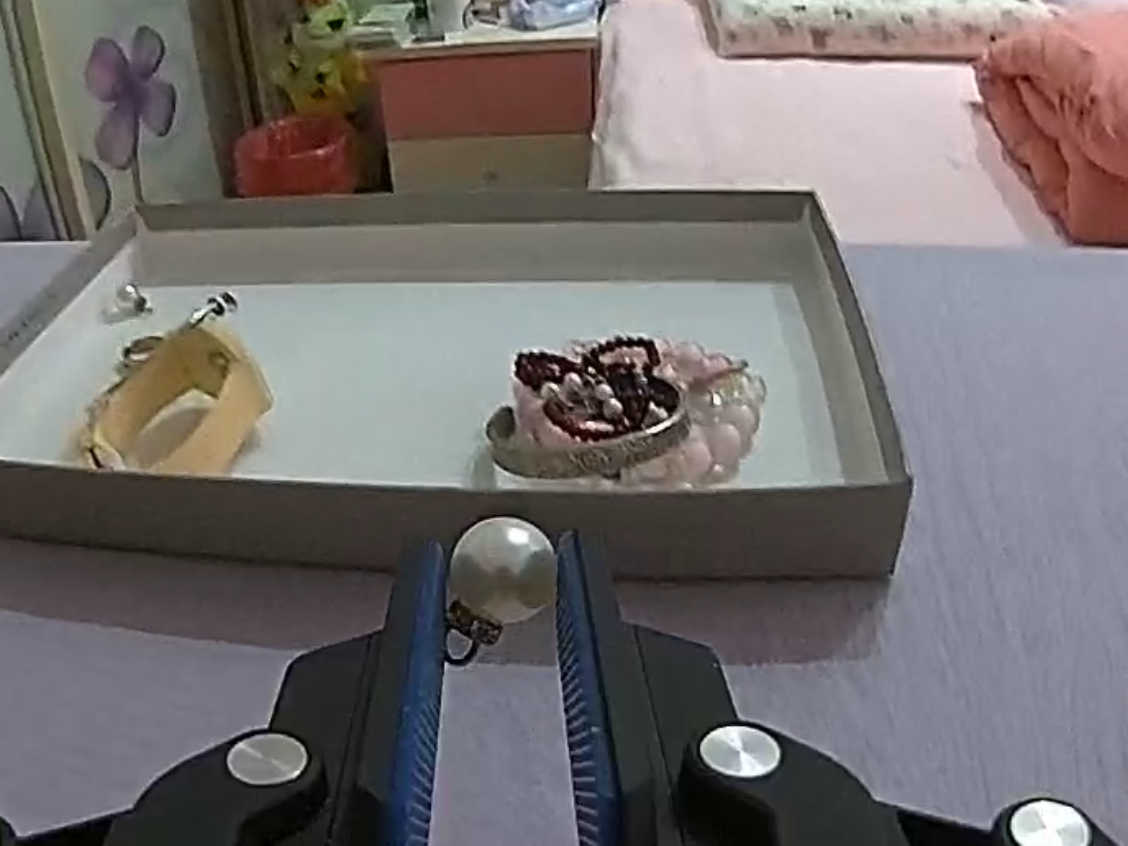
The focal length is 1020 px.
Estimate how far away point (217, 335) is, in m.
0.345
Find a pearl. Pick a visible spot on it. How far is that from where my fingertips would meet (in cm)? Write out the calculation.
Where the fingertips would meet: at (511, 586), depth ≈ 12.9 cm
Pearl: at (499, 571), depth ≈ 12.2 cm
Ahead = object depth − fingertip depth = 12.2 − 12.9 = -0.7 cm
Right of the fingertips ≈ -0.2 cm
Down from the fingertips ≈ -0.4 cm
Total distance = √(ahead² + right² + down²) = √((-0.7)² + (-0.2)² + (-0.4)²) = 0.8 cm
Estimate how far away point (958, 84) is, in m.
1.575
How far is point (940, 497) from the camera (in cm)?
29.8
